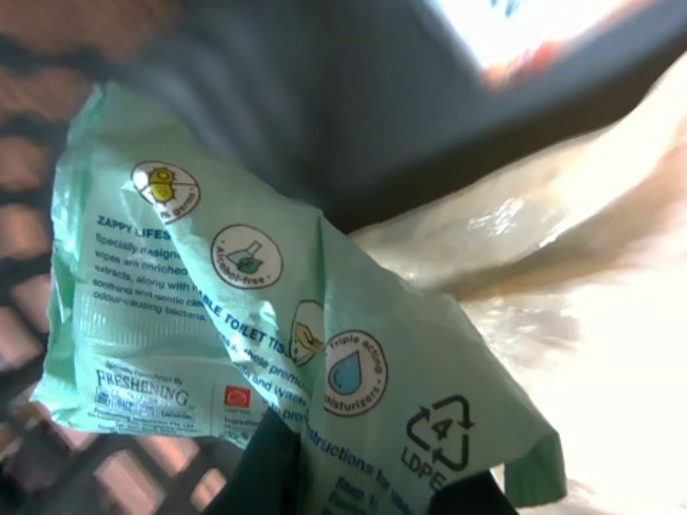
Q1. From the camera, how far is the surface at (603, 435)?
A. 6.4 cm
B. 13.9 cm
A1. B

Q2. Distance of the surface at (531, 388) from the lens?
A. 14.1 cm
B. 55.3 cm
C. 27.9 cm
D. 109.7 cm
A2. A

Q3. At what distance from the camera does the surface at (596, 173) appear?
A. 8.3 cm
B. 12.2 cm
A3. B

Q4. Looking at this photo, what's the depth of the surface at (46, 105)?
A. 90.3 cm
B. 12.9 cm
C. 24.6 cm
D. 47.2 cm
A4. B

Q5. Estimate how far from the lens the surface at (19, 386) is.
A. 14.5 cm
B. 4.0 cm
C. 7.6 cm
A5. A

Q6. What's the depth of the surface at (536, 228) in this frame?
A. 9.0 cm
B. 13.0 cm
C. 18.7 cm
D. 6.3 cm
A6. B

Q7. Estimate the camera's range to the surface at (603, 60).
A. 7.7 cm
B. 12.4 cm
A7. B

